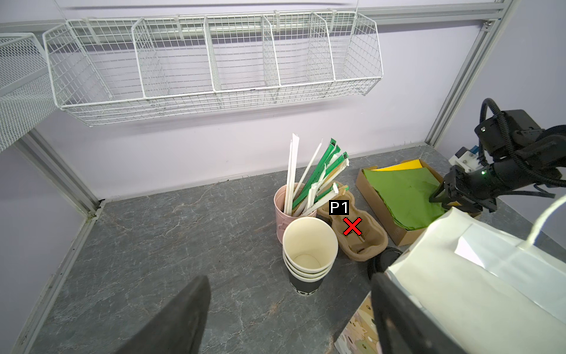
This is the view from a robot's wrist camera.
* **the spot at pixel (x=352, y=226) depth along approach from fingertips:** 31 centimetres.
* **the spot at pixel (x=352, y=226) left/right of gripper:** Right.
